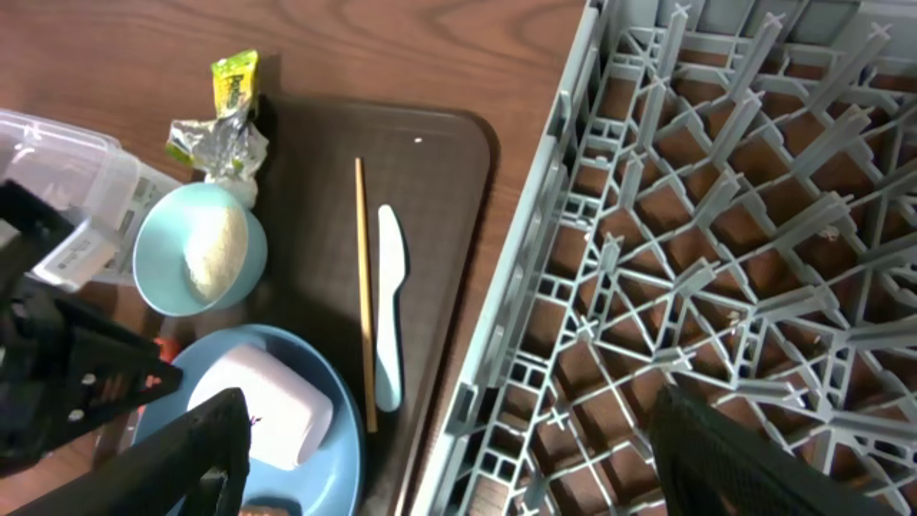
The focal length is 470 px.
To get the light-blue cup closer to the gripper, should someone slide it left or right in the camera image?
Right
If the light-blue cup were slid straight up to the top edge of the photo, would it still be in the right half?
No
